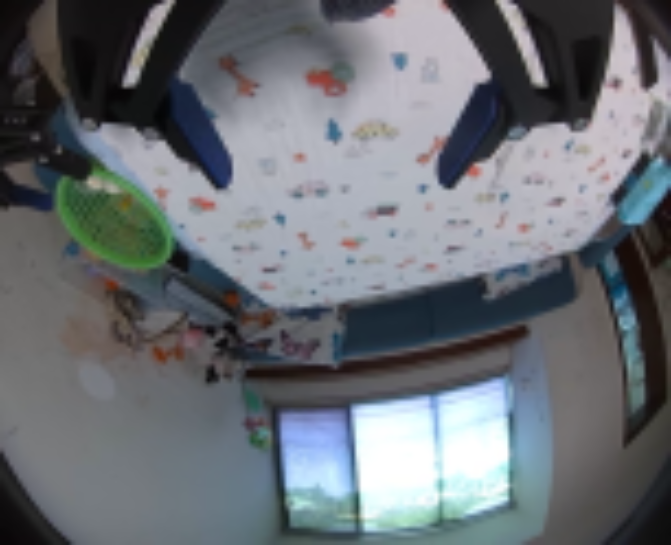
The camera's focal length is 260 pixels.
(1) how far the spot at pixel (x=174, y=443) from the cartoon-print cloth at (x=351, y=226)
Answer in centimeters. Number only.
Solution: 141.4
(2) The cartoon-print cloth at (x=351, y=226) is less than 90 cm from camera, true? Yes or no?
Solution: Yes.
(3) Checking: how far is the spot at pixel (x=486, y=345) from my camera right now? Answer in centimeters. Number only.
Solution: 141.4
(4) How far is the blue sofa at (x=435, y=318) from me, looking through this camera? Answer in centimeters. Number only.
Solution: 127.9
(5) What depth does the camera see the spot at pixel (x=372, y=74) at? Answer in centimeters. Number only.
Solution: 19.4
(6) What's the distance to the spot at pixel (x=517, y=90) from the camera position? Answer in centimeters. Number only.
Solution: 4.4
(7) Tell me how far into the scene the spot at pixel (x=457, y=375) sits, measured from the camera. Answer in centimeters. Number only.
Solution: 171.7
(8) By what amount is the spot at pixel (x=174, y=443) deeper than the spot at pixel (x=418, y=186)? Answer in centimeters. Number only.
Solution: 55.4
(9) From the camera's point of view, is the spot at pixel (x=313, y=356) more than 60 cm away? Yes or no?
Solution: Yes.
